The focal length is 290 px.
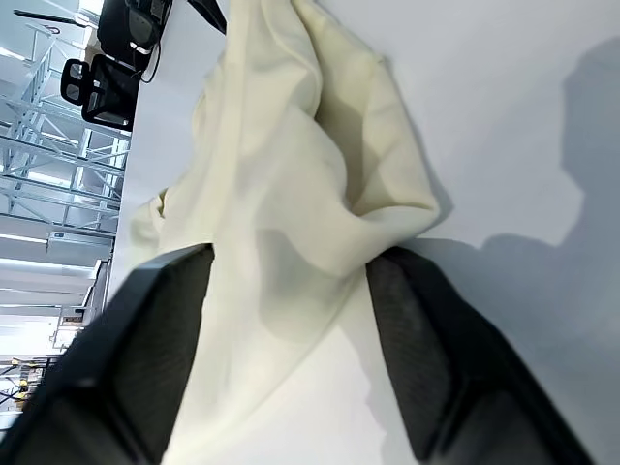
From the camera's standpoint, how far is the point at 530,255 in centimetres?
6.6

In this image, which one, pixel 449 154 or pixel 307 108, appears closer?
pixel 449 154

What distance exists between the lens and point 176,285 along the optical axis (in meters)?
0.073

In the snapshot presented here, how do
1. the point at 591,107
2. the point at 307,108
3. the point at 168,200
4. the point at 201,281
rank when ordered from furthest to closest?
the point at 168,200
the point at 307,108
the point at 201,281
the point at 591,107

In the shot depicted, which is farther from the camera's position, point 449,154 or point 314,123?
point 314,123

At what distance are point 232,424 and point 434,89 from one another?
0.161 metres

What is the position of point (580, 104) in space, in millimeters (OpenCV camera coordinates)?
(58, -30, 61)

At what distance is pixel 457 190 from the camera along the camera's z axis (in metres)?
0.078

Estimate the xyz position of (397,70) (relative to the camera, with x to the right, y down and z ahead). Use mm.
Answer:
(30, -60, 100)

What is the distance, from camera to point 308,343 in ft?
0.357

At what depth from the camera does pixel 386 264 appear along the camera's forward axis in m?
0.079

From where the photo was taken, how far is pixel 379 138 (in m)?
0.098

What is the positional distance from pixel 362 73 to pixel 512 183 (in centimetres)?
7.0

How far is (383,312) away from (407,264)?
0.015m

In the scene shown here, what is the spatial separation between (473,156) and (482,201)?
0.012 metres

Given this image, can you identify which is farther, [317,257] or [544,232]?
[317,257]

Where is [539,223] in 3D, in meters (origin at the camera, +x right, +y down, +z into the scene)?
(0.051, -0.005, 0.065)

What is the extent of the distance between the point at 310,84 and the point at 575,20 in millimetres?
84

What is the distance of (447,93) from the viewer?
3.34 inches

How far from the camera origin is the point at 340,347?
0.098m

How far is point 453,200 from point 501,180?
1.1 cm

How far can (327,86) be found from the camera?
0.123 m

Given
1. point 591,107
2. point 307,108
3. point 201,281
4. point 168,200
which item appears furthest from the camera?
point 168,200
